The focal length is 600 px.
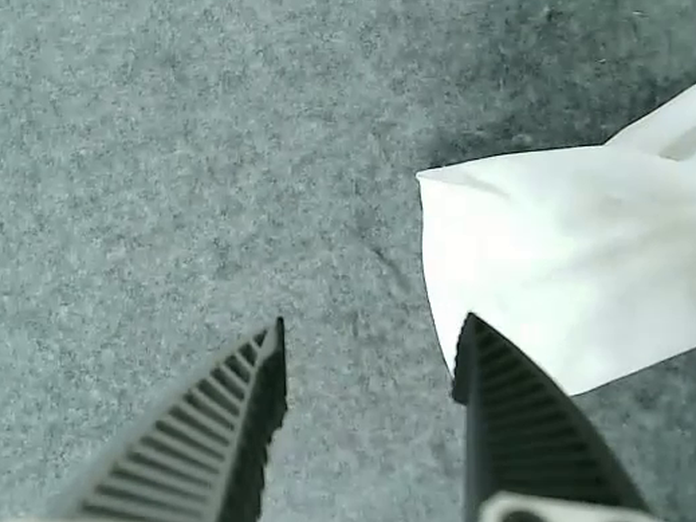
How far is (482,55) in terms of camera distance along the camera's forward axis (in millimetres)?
267

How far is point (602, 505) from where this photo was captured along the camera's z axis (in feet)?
0.27

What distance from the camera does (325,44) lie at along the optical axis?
279 millimetres

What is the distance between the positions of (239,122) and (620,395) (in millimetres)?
212

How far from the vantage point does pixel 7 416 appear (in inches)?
12.79

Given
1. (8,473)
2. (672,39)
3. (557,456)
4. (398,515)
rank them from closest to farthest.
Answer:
(557,456) → (672,39) → (398,515) → (8,473)

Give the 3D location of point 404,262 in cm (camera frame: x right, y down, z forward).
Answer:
(2.6, 0.1, 27.9)

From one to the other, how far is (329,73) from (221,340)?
0.14 metres

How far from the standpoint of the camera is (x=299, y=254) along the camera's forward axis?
11.34 inches

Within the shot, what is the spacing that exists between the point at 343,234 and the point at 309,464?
0.367 ft

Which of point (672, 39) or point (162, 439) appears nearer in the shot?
point (162, 439)

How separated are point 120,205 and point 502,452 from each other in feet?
0.85

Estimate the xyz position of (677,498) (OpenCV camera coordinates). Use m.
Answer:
(0.140, 0.101, 0.265)

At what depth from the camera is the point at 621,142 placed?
0.831 feet

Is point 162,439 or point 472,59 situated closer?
point 162,439

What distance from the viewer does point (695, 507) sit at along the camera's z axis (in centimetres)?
26.4

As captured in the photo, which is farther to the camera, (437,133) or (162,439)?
(437,133)

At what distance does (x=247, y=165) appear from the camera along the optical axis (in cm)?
29.0

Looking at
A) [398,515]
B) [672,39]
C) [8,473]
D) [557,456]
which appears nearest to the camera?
[557,456]

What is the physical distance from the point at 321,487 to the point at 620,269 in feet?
0.55

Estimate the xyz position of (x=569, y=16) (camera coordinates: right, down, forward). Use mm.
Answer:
(95, -105, 259)

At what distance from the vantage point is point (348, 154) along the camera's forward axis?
0.921 ft

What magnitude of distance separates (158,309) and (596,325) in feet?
0.67
